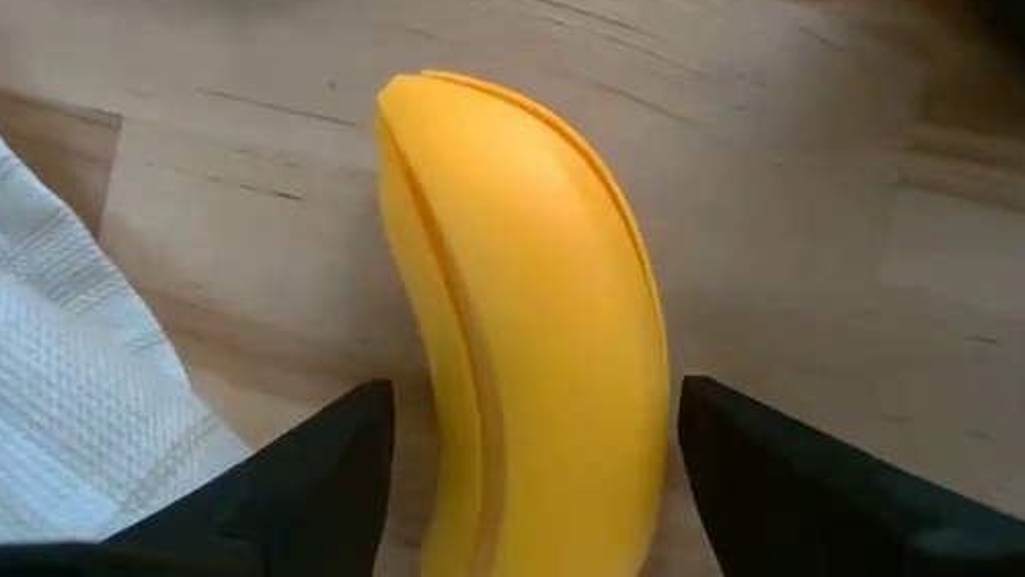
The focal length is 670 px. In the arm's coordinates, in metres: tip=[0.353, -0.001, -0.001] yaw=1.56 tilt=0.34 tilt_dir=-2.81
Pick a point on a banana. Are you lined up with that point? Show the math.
Banana: pixel (520, 364)
Where the gripper would land: (547, 405)
Offset right in the picture: about -0.004 m
Offset up in the picture: about 0.009 m
Picture right, in the arm's axes = (cos(yaw), sin(yaw)) = (cos(1.56), sin(1.56)) = (0.011, 1.000)
Picture up, in the arm's axes = (-sin(yaw), cos(yaw)) = (-1.000, 0.011)
Move = offset right * picture right + offset up * picture up = -0.004 * (0.011, 1.000) + 0.009 * (-1.000, 0.011) = (-0.009, -0.004) m
Target = tip + move = (0.353, -0.001) + (-0.009, -0.004) = (0.344, -0.005) m
Distance to move = sqrt((-0.009)^2 + (-0.004)^2) = 0.010 m
Lined up (within 0.02 m)? 0.010 < 0.02, so yes
